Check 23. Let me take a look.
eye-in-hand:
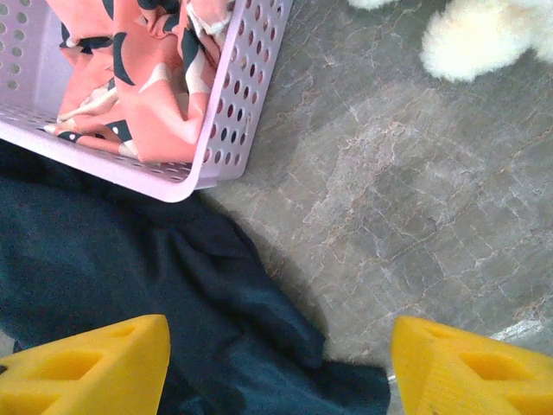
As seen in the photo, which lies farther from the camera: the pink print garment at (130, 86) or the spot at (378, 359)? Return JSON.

{"estimate": "spot at (378, 359)"}

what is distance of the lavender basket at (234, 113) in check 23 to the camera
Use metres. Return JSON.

{"estimate_m": 0.208}

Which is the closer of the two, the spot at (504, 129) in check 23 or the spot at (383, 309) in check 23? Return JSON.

{"estimate": "spot at (504, 129) in check 23"}

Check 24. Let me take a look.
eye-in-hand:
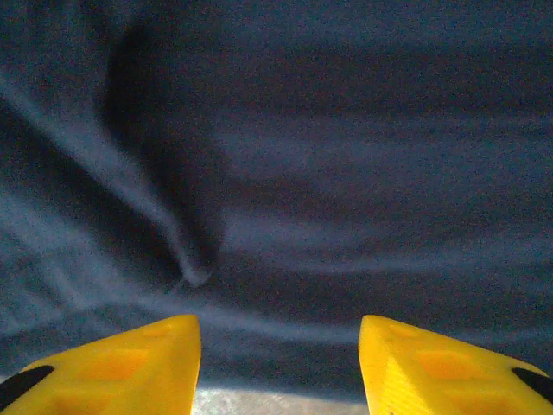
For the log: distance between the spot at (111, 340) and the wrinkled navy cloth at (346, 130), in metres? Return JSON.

{"estimate_m": 0.092}

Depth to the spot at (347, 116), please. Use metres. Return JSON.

{"estimate_m": 0.114}

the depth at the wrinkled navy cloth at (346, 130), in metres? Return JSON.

{"estimate_m": 0.116}

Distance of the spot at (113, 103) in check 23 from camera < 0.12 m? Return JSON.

{"estimate": false}

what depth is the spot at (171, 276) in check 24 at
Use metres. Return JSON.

{"estimate_m": 0.142}

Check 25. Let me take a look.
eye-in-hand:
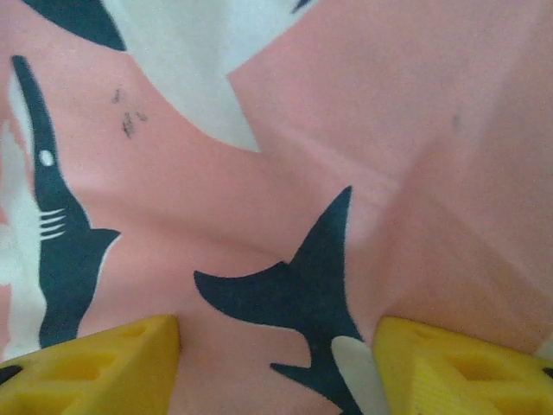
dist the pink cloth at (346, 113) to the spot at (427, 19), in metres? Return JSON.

{"estimate_m": 0.023}

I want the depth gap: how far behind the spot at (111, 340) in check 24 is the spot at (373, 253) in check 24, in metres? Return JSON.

{"estimate_m": 0.057}

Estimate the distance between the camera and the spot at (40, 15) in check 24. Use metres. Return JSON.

{"estimate_m": 0.108}

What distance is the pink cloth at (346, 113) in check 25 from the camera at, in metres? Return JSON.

{"estimate_m": 0.074}

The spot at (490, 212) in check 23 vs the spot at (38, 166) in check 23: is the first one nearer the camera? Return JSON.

{"estimate": true}

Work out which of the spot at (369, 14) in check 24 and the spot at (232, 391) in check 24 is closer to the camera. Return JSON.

{"estimate": "spot at (369, 14) in check 24"}

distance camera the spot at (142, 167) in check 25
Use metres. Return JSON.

{"estimate_m": 0.090}

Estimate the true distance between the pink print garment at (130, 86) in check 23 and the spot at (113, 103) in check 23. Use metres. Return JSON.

{"estimate_m": 0.048}

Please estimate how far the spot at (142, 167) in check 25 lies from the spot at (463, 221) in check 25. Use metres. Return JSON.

{"estimate_m": 0.080}

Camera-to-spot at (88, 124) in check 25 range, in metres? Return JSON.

{"estimate_m": 0.090}

